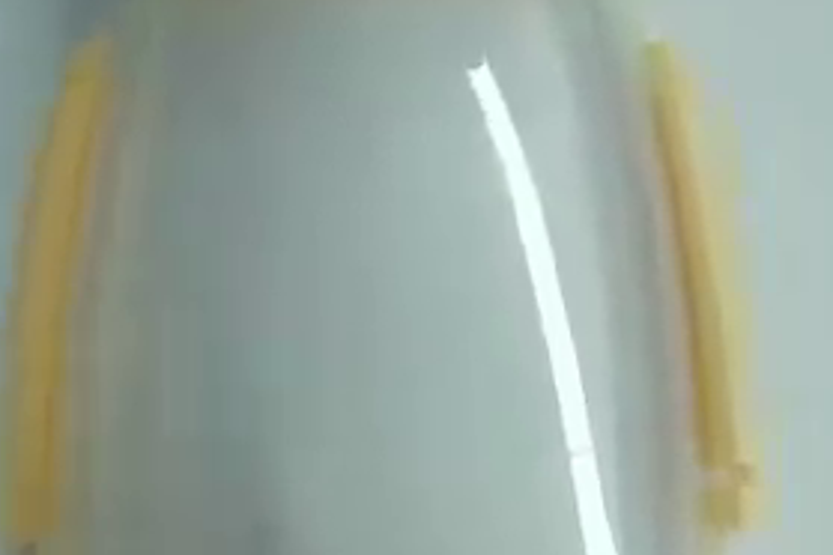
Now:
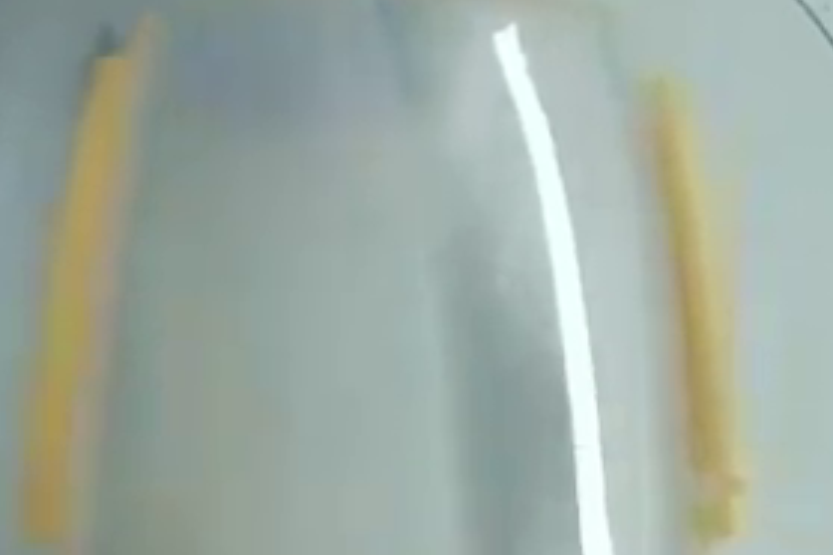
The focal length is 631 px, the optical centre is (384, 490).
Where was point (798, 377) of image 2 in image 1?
[793, 43]
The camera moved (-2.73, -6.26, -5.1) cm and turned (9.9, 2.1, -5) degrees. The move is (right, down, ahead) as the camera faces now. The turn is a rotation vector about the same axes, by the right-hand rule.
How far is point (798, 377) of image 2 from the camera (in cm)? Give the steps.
In image 1: (793, 43)
Lens distortion: too large to triangulate
Depth ≈ 20.9 cm
